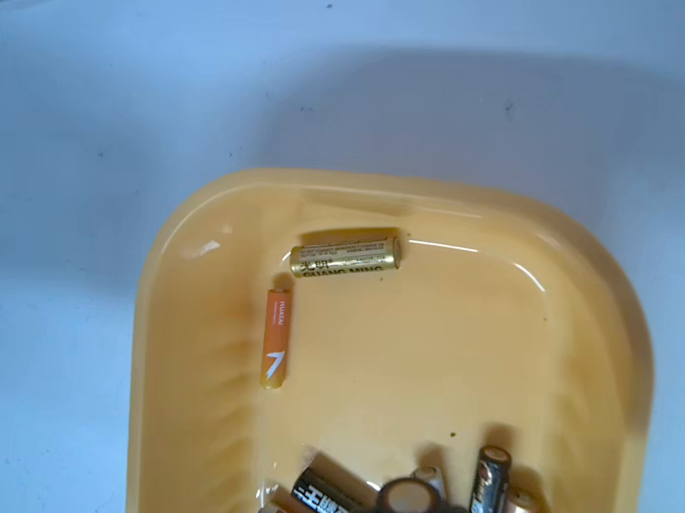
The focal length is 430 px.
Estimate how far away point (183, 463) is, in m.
0.166
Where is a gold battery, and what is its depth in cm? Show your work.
Position in the image: (352, 255)
Edge pixels: (290, 263), (398, 253)
Span in pixels = sqrt((398 - 290)^2 + (263 - 253)^2) = 108 px
Real span: about 4.8 cm
Distance from the camera = focal length * real span / span in pixels = 430 * 4.8 / 108 = 19.1 cm
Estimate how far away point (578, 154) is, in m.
0.171
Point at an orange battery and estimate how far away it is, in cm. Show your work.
Position in the image: (276, 298)
Edge pixels: (271, 388), (280, 290)
Span in pixels = sqrt((280 - 271)^2 + (388 - 290)^2) = 98 px
Real span: about 4.3 cm
Distance from the camera = focal length * real span / span in pixels = 430 * 4.3 / 98 = 18.9 cm
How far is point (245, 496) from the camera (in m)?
0.209
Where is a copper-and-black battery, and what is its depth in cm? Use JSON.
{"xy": [487, 496], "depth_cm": 17.6}
